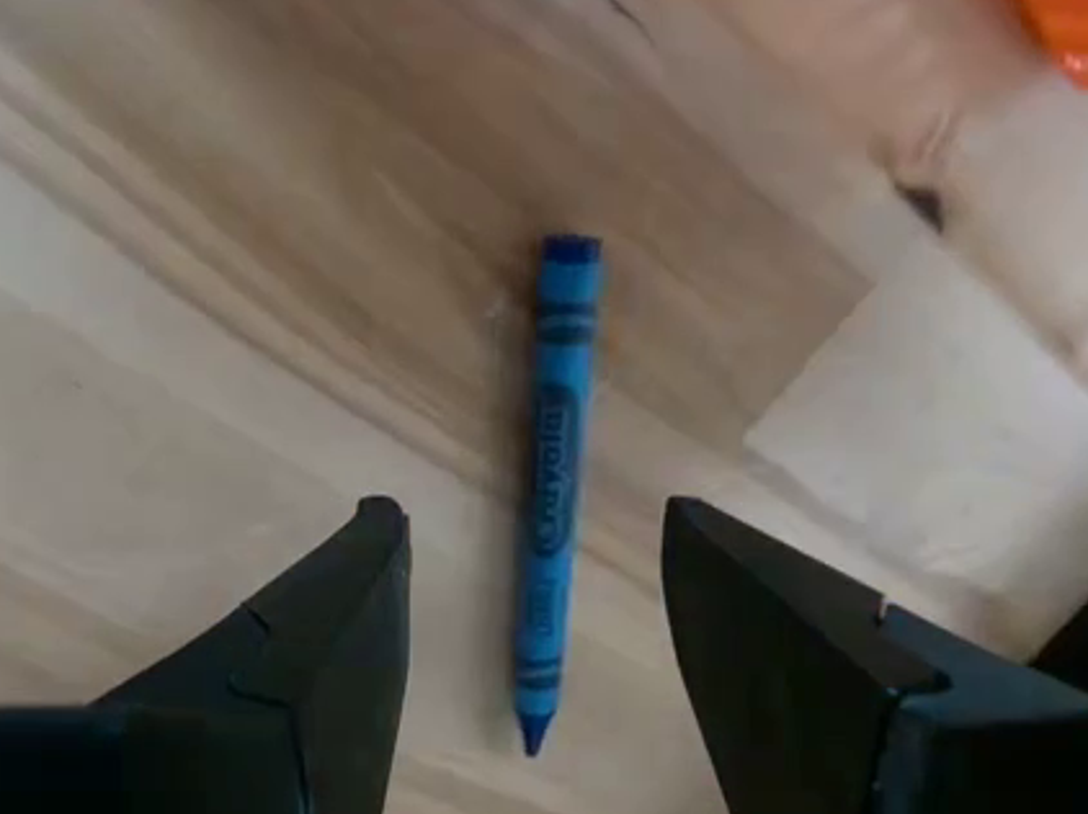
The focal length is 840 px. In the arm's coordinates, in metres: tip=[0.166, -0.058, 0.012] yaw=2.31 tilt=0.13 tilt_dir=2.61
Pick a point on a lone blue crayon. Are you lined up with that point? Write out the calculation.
Lone blue crayon: pixel (542, 482)
Where the gripper would land: (515, 451)
Offset right in the picture ≈ 0.004 m
Offset up in the picture ≈ -0.004 m
Picture right, in the arm's axes = (cos(yaw), sin(yaw)) = (cos(2.31), sin(2.31)) = (-0.674, 0.739)
Picture up, in the arm's axes = (-sin(yaw), cos(yaw)) = (-0.739, -0.674)
Move = offset right × picture right + offset up × picture up = 0.004 × (-0.674, 0.739) + (-0.004) × (-0.739, -0.674) = (0.000, 0.006) m
Target = tip + move = (0.166, -0.058) + (0.000, 0.006) = (0.166, -0.052) m
Length of the move = √(0.000² + 0.006²) = 0.006 m
Lined up (within 0.02 m)? 0.006 < 0.02, so yes
